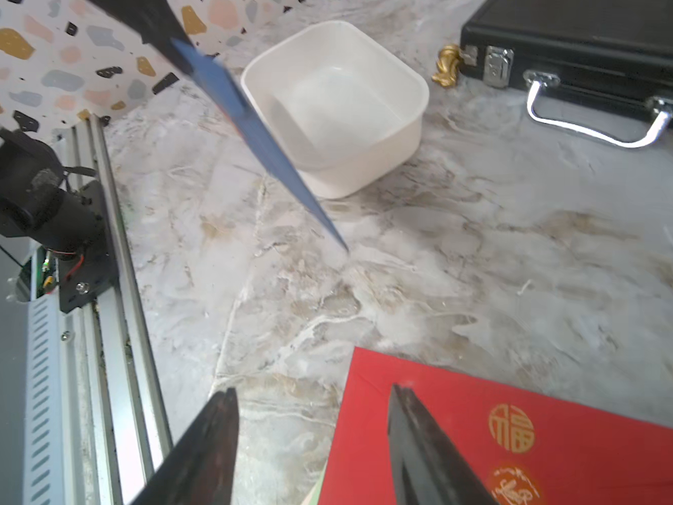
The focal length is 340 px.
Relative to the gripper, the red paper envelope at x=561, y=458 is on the right.
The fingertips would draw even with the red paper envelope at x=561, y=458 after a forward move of 6.3 centimetres.
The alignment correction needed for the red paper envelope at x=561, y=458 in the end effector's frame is 15.2 centimetres to the right and 13.2 centimetres down.
